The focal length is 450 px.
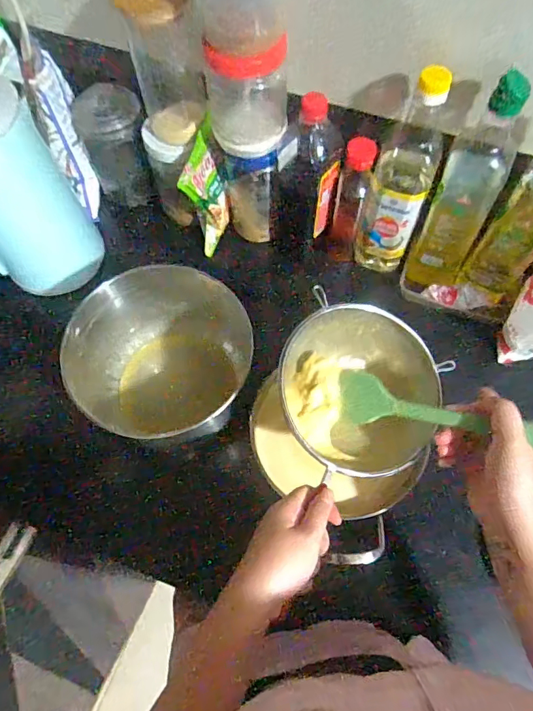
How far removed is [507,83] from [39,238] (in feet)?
1.922

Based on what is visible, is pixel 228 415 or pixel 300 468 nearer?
pixel 300 468

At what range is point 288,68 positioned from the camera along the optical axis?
1.802 ft

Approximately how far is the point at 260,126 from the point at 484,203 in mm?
295

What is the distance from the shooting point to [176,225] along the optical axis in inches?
29.23

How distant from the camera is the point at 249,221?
2.306ft

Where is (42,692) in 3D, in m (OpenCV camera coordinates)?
(-0.607, 0.915, 1.171)

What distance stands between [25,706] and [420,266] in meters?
1.462

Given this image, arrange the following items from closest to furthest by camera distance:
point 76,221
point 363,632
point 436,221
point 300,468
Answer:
point 363,632 → point 300,468 → point 436,221 → point 76,221

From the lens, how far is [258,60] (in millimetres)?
544

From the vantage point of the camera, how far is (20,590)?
1246mm

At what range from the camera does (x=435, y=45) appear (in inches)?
19.95

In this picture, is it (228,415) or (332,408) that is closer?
(332,408)

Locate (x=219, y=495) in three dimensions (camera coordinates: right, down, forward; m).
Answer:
(-0.068, 0.203, 0.639)

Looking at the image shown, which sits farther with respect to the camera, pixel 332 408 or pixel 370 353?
pixel 370 353

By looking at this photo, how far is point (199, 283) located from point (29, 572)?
45.08 inches

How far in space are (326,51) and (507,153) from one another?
234mm

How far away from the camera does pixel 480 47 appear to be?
1.596 ft

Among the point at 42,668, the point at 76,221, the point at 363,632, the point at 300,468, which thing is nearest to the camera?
the point at 363,632

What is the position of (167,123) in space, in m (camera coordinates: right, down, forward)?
(-0.133, -0.312, 0.638)

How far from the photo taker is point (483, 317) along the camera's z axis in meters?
0.650

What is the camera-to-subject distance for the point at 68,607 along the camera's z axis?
4.069 ft

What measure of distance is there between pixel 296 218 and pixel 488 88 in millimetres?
274
